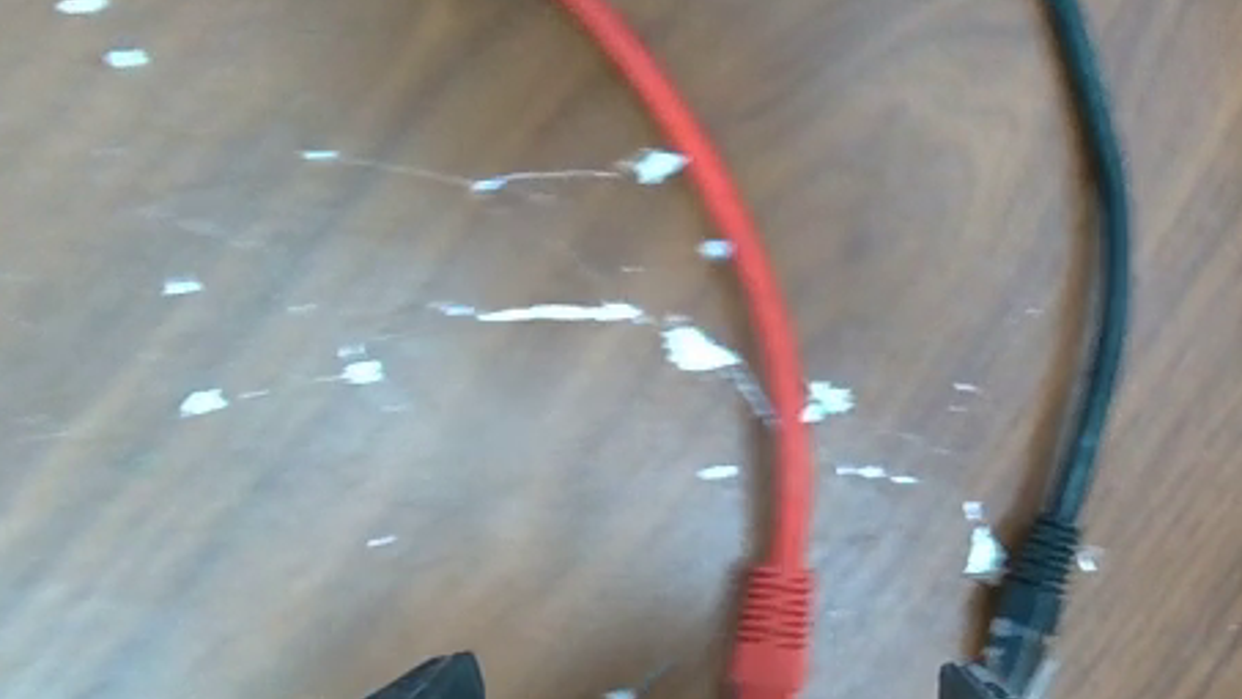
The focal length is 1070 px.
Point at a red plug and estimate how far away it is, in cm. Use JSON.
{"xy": [769, 659], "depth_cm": 19.7}
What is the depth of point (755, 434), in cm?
20.3
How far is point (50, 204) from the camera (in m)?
0.172
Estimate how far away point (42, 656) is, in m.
0.169
